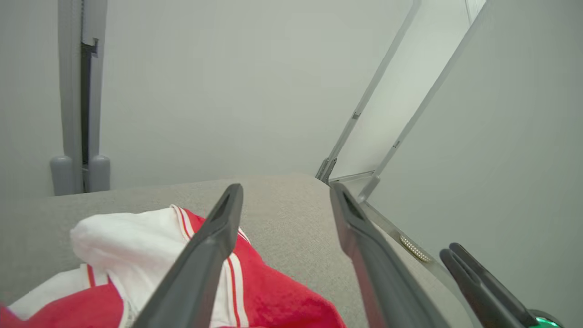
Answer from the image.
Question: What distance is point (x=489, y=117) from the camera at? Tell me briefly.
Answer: Measured from the camera, point (x=489, y=117) is 71.5cm away.

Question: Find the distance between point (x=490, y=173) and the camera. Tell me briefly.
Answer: Measured from the camera, point (x=490, y=173) is 71.9cm away.

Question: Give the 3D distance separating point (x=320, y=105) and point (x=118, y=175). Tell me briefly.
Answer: The actual distance between point (x=320, y=105) and point (x=118, y=175) is close to 73.1cm.

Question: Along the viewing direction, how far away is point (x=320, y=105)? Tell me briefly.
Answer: The estimated depth of point (x=320, y=105) from the camera is 92.2cm.

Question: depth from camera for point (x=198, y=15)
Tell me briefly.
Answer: The distance from the camera to point (x=198, y=15) is 48.3cm.

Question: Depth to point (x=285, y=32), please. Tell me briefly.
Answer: Point (x=285, y=32) appears at a camera distance of 63.9cm.

